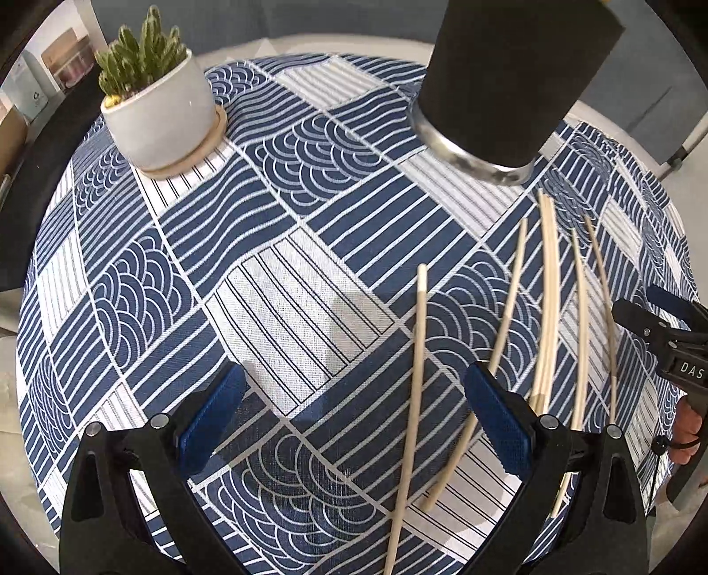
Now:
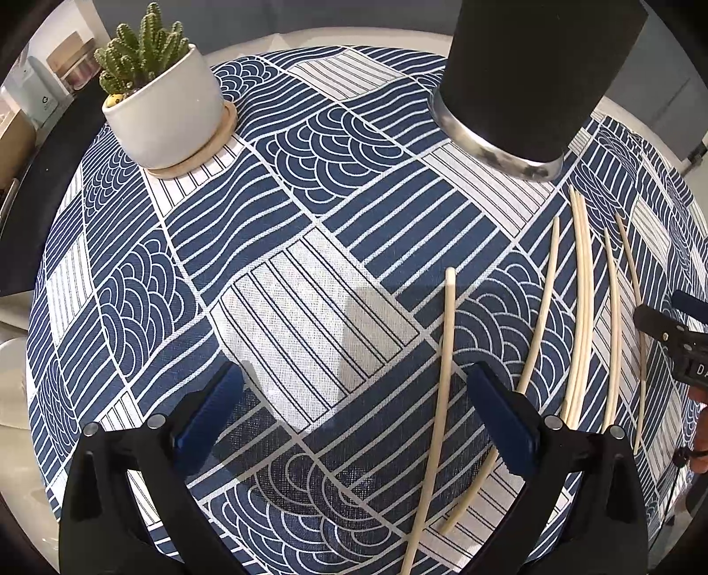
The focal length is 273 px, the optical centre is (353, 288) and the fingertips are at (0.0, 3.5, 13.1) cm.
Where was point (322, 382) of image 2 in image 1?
[308, 367]
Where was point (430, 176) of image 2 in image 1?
[404, 183]
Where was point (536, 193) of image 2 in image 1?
[505, 196]
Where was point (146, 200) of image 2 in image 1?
[139, 199]
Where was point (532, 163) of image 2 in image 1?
[502, 168]
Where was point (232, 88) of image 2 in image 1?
[221, 92]
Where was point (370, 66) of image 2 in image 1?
[353, 74]
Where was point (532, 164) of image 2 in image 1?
[502, 169]
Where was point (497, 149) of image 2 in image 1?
[470, 155]
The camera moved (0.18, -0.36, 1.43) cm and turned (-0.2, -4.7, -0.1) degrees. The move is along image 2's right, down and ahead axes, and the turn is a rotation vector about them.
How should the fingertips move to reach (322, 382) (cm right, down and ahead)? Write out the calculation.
In image 1: (308, 367)
Lens distortion: too large to triangulate
Estimated depth ~ 11.2 cm
Right of the camera ~ -1.3 cm
Down from the camera ~ 4.1 cm
Offset = (right, down, depth) - fingertips = (-1.3, 4.1, 11.2) - (0.0, 3.5, 13.1) = (-1.3, 0.6, -1.9) cm
Would the fingertips close on that exact spot? yes
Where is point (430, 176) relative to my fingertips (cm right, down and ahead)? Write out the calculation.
In image 1: (404, 183)
Lens distortion: small
Corrected for the turn = (404, 183) rotated by (0.2, 4.7, 0.1) degrees = (428, 180)
Parallax in y = 180 - 176 = 4 px, too small to triangulate
Estimated depth ~ 14.4 cm
Right of the camera ~ 4.5 cm
Down from the camera ~ -6.5 cm
Offset = (right, down, depth) - fingertips = (4.5, -6.5, 14.4) - (0.0, 3.5, 13.1) = (4.5, -10.0, 1.3) cm
Would the fingertips close on that exact spot? no
